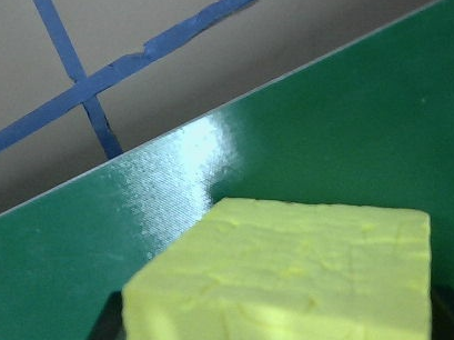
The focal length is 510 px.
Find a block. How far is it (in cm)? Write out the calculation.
Pixel: (275, 292)
Edges: (123, 291), (429, 291)
Apparent size = 429 - 123 = 306 px
Real size ≈ 6.7 cm
Depth = focal length × real size / apparent size = 510 × 6.7 / 306 = 11.2 cm
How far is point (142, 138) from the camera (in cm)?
25.2
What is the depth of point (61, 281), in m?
0.195
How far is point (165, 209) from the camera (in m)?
0.173
